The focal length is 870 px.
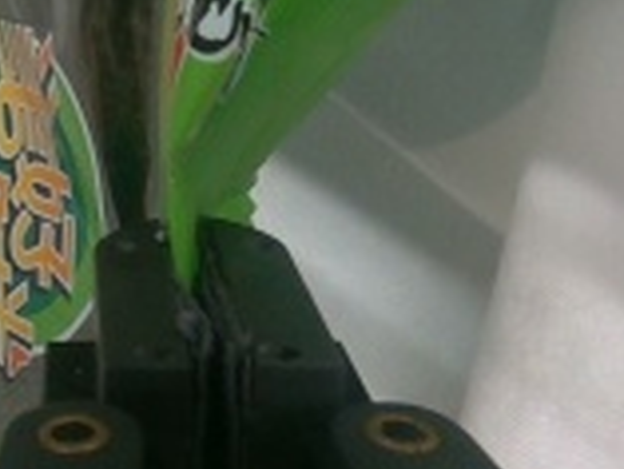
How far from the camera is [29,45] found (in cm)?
11.6

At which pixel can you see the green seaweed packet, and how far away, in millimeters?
[65, 168], 113 millimeters

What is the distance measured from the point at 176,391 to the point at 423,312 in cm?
12.4

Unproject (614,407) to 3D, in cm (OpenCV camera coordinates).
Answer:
(4.3, 2.6, 14.0)

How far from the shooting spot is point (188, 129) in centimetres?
9.2

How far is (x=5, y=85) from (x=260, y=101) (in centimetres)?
5.0

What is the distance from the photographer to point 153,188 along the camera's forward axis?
0.328ft

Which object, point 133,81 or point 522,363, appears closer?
point 133,81

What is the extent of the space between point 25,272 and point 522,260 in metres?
0.078

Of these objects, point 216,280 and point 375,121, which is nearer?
point 216,280

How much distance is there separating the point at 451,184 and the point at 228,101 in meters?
0.092

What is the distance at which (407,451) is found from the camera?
2.85 inches

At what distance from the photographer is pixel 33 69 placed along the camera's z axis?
11.6cm

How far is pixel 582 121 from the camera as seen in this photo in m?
0.148

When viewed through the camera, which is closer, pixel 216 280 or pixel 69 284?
pixel 216 280

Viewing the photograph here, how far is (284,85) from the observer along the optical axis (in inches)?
3.70

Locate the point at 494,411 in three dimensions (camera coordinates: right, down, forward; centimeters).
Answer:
(2.8, 2.9, 15.0)

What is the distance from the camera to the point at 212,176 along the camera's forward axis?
96 mm
